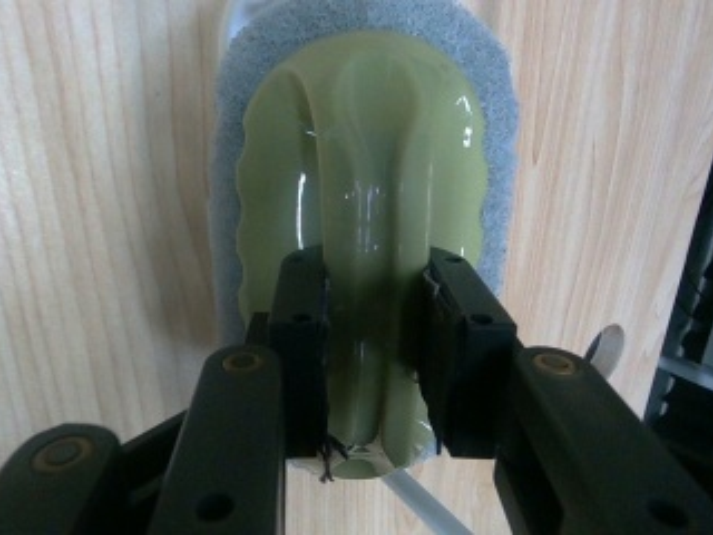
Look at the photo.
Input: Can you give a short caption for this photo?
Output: Gripper holding a green-handled scrubbing sponge
Input: What's the camera's distance to the surface at (453, 409)? Measure in m. Just the number.
Output: 0.08
Input: How far off is the table @ (18, 224) from whoever took this picture? Measure in m. Just the number.
Output: 0.13
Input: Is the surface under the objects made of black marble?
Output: No, the surface is light-coloured with a wood grain.
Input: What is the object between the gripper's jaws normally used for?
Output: It looks like a scrubbing brush or sponge with a handle, used for cleaning surfaces.
